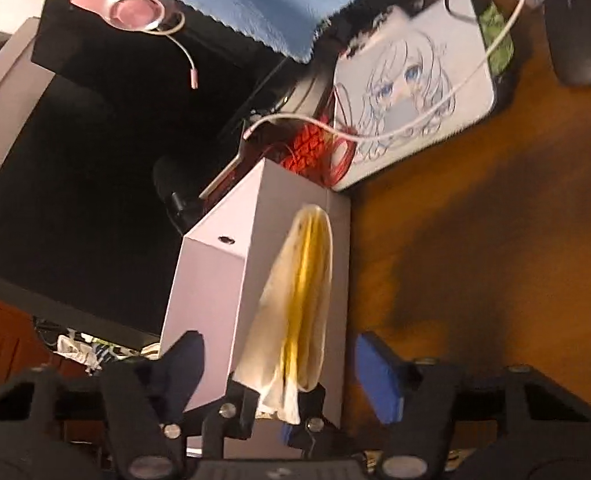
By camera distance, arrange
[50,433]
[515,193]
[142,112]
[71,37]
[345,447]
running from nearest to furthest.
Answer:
[50,433], [345,447], [515,193], [71,37], [142,112]

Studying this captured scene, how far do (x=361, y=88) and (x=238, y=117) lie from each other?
215mm

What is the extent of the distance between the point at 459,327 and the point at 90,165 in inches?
21.89

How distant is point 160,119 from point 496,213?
0.525 m

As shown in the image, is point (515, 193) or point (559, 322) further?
point (515, 193)

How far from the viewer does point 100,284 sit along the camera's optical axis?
56.1 cm

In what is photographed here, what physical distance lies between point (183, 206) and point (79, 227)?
157mm

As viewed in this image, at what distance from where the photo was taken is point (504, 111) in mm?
323

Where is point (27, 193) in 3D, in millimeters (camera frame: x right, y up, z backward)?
(-384, 66, -531)

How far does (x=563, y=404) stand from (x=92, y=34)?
629 mm

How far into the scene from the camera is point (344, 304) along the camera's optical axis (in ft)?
1.345

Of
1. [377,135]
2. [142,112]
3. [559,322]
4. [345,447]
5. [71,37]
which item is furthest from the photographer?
[142,112]

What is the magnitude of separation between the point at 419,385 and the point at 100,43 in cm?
60.5

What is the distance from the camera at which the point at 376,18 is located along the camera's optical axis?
0.501m

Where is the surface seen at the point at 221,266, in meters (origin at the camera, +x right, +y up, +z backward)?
(-0.101, -0.036, -0.588)

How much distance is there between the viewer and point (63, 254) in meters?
0.542

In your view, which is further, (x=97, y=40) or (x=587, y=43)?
(x=97, y=40)

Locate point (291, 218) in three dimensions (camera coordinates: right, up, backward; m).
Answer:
(-0.004, 0.021, -0.415)

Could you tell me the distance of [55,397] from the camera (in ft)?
0.219

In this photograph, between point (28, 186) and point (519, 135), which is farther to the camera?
point (28, 186)

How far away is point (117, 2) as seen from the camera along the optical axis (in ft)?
1.294

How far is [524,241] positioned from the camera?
10.64 inches

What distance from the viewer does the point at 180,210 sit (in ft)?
1.996
